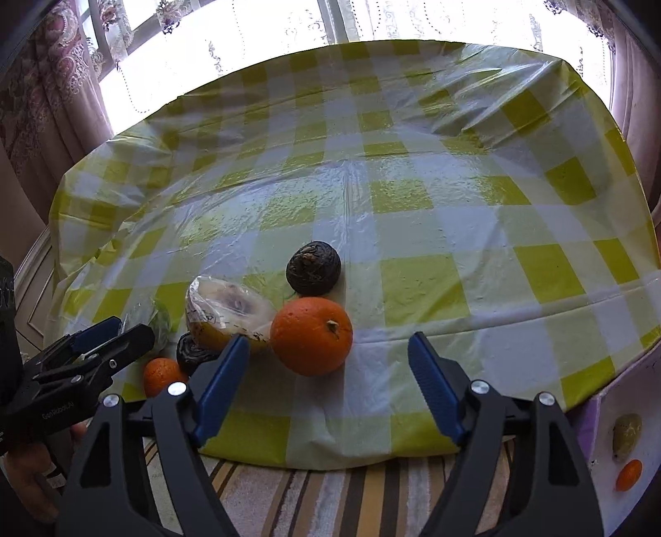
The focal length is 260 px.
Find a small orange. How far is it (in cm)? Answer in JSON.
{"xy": [310, 331], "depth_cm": 11.9}
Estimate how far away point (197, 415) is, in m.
0.063
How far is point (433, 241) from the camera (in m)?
0.190
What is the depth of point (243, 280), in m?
0.206
